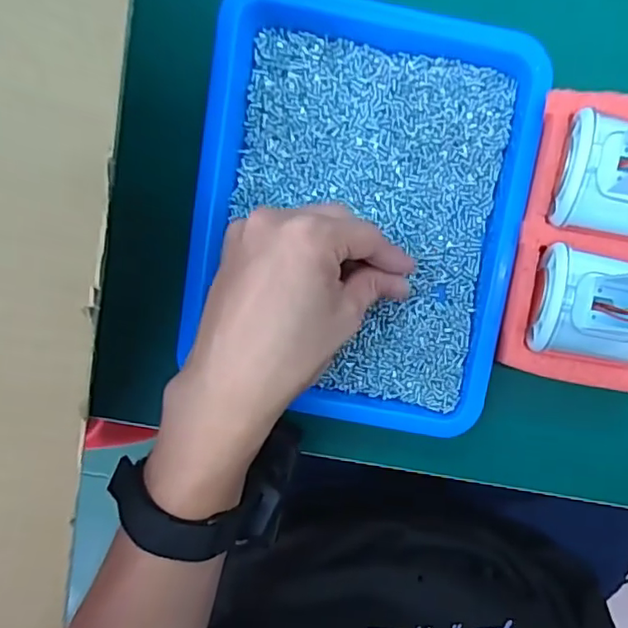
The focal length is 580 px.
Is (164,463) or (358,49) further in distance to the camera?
(358,49)

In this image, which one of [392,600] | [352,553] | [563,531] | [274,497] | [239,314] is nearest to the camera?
[239,314]

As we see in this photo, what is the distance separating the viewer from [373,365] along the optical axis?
332mm

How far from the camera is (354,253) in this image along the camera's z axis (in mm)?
272

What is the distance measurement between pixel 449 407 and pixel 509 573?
0.154m

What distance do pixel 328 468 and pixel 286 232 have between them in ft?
1.040

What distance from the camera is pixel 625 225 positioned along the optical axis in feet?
0.881

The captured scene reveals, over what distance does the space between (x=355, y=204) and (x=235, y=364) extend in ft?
0.426

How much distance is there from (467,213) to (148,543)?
0.238 m

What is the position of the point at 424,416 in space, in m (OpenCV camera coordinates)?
(0.066, 0.060, 0.325)

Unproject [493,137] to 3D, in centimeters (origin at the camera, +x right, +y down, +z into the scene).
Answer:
(10.2, -9.7, 32.1)

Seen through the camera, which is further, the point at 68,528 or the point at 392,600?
the point at 392,600

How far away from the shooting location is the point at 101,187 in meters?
0.237

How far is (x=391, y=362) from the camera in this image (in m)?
0.332

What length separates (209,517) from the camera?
0.270 m

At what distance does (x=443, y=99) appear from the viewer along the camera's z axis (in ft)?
1.067

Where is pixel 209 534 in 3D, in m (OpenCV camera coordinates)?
(-0.047, 0.104, 0.273)

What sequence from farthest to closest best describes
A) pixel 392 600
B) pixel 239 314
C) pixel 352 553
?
1. pixel 352 553
2. pixel 392 600
3. pixel 239 314

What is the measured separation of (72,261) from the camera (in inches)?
9.25

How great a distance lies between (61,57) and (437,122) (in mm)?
183

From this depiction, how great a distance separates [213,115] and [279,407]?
0.536 ft

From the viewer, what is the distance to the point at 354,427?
35.5 cm

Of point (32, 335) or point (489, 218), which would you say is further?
point (489, 218)
